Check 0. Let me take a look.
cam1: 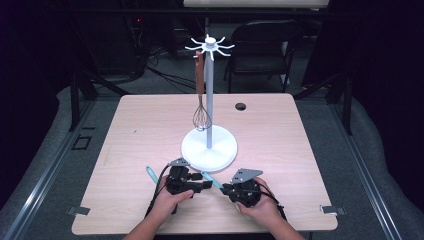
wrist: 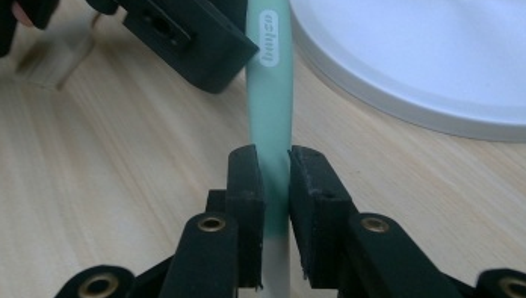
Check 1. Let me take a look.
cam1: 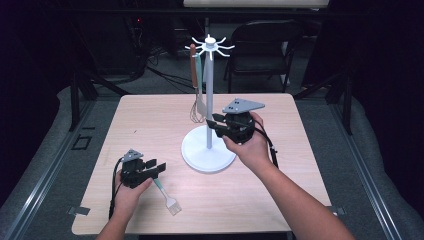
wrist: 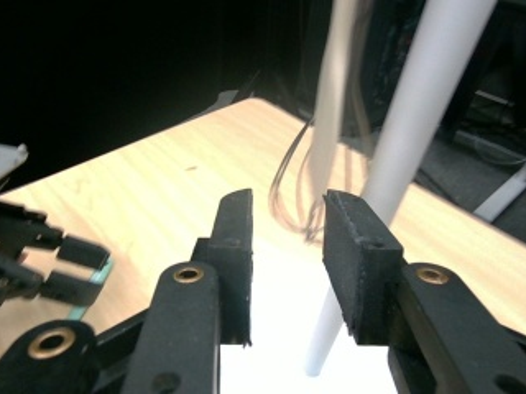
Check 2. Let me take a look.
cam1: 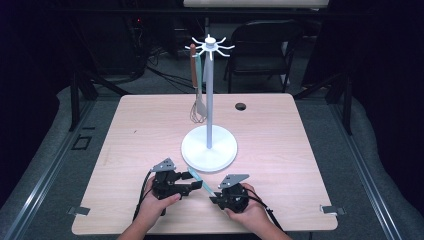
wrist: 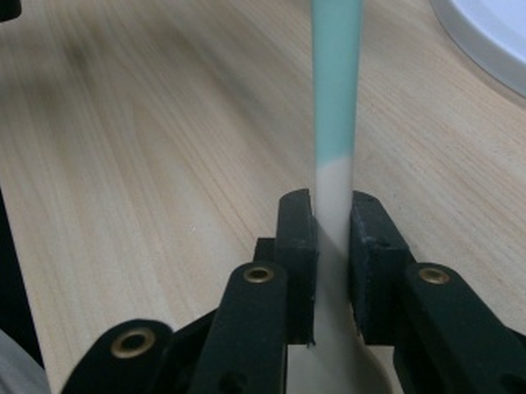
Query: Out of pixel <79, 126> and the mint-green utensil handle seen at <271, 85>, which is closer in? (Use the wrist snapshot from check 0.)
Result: mint-green utensil handle seen at <271, 85>
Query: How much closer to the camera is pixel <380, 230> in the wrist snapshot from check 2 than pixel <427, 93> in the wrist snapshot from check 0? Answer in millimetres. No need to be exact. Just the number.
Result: 86
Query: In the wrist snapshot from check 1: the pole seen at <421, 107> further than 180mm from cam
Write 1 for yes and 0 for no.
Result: 0
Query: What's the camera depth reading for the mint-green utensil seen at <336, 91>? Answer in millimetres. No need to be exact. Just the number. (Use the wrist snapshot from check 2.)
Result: 69
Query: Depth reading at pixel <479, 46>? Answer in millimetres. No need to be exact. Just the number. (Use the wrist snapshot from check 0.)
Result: 177
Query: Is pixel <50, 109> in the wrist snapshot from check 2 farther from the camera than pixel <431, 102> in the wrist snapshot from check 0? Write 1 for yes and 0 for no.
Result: 1
